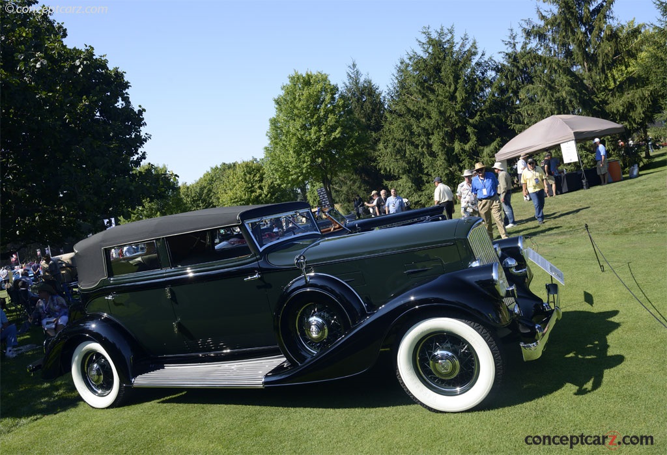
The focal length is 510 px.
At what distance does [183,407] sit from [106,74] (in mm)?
15361

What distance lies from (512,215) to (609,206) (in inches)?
105

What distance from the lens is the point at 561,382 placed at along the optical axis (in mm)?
4074

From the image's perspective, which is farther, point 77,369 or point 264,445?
point 77,369

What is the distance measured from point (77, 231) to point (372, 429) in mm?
11954

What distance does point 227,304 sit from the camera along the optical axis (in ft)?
16.4

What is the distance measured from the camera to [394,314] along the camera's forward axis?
3951 millimetres

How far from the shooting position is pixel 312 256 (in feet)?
15.5

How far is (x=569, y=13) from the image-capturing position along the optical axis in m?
26.4

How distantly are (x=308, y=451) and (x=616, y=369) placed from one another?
257 centimetres

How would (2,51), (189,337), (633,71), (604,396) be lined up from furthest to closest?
(633,71), (2,51), (189,337), (604,396)

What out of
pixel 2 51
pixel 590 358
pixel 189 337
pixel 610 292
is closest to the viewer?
pixel 590 358

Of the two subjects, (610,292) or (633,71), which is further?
(633,71)

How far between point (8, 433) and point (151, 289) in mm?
2058

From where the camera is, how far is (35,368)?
5.82 m

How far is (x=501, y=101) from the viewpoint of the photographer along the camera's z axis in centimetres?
3338

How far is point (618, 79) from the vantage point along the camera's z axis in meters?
33.3

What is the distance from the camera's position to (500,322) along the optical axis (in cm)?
374

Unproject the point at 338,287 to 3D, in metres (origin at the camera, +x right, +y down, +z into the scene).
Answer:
(0.04, 0.53, 4.46)

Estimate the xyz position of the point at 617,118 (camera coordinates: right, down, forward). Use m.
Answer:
(14.27, -5.46, 25.45)

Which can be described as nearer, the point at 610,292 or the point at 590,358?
the point at 590,358

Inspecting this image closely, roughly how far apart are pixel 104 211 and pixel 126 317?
10142mm

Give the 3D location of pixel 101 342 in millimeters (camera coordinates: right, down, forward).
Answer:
(-2436, 1206, 5336)
